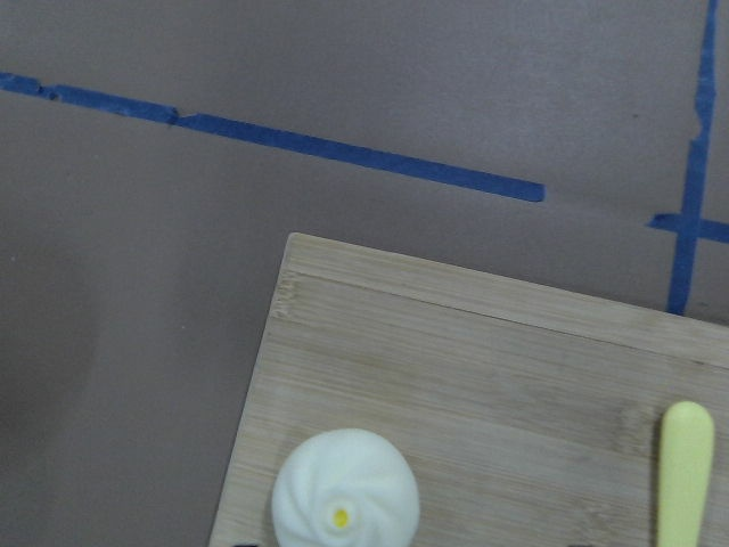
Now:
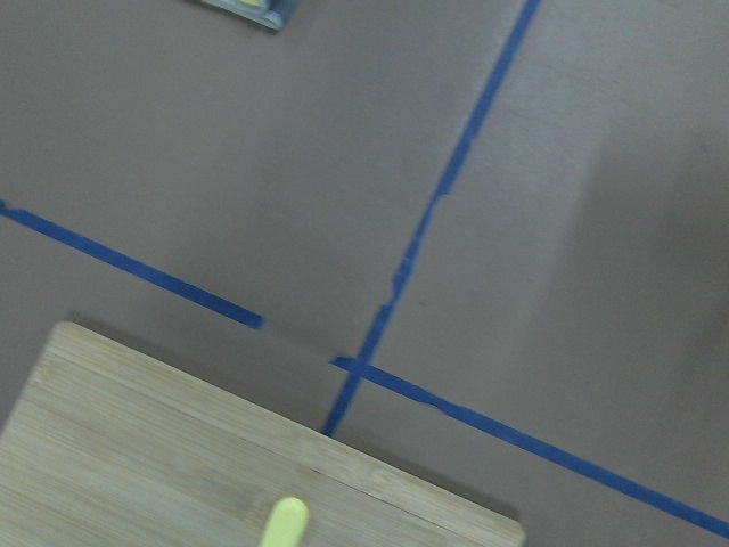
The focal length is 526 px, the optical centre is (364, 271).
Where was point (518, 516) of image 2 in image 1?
out of view
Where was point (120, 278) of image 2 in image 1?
[342, 172]
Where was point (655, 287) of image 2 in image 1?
out of view
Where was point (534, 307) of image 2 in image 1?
out of view
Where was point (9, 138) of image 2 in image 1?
[172, 35]
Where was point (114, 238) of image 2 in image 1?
[324, 126]
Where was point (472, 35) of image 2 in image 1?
out of view
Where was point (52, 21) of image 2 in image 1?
out of view
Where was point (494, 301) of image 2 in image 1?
out of view
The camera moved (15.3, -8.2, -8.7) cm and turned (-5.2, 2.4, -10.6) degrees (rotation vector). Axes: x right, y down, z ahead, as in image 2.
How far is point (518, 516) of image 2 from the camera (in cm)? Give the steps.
Same point in image 1: out of view, so can't triangulate
Depth by eye ≈ 34.8 cm
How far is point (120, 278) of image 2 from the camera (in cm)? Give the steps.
Same point in image 1: (342, 172)
Lens distortion: small
With the camera's turn undone = (342, 172) rotated by (5.2, -2.4, 10.6) degrees = (343, 117)
Parallax in x = 343 − 120 = 223 px
Pixels from centre = 343 − 364 = -21 px
Depth = (focal length × move right − pixels from centre × move ahead) ÷ parallax = (526 × 15.3 − (-21) × (-8.7)) ÷ 223 = (8047.8 − 182.7) ÷ 223 = 7865.1 ÷ 223 = 35.3 cm
